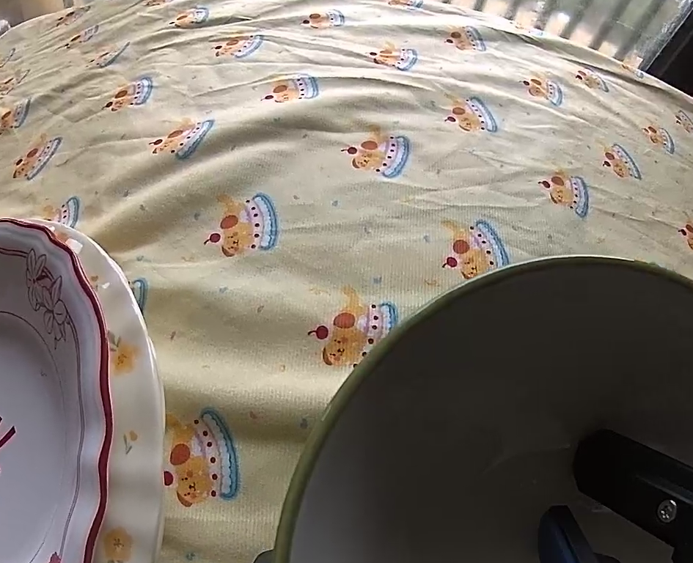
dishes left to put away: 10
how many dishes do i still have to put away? you still have 10 dishes to put away.
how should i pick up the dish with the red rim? gently, by the edge
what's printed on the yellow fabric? little puppies with cakes and cherries
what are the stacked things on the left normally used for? serving food
Range to the spot at (325, 487)? about 2.7 inches
Between the spot at (642, 78) and the cream flowered plate @ (130, 394), what's the distance? about 19.6 inches
